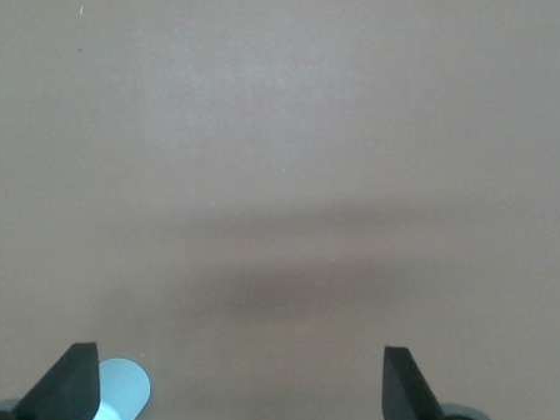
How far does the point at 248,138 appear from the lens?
549mm

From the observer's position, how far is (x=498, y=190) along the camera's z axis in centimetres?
56.2

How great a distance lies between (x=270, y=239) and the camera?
0.568 m

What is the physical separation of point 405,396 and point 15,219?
555 mm

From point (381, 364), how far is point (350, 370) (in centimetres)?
3.8

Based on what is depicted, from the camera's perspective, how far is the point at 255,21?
20.81 inches

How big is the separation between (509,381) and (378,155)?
32.2cm

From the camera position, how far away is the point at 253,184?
1.830 ft

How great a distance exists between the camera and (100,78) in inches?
21.11

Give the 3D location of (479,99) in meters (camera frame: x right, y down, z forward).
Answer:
(0.228, -0.127, 0.545)

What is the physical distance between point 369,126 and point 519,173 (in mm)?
184

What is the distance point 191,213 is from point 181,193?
0.085 feet

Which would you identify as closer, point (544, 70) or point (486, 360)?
point (544, 70)

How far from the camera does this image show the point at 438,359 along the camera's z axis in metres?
0.594

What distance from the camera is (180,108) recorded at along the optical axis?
543 mm

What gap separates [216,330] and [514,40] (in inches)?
18.93

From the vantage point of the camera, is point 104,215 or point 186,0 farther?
point 104,215

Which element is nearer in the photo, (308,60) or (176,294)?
(308,60)

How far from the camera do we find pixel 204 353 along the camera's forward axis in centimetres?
59.0

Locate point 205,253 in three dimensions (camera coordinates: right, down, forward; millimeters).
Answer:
(-87, 50, 570)

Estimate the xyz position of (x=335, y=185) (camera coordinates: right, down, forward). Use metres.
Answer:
(0.064, -0.029, 0.559)
